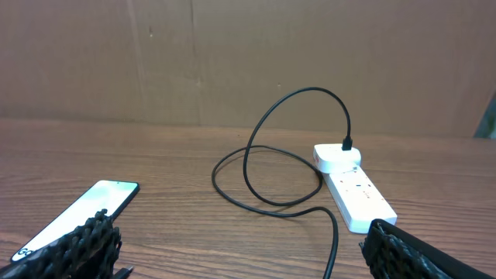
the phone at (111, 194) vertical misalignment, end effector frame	down: 17 centimetres
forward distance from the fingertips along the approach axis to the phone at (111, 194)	24 centimetres
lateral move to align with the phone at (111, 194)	left: 21 centimetres
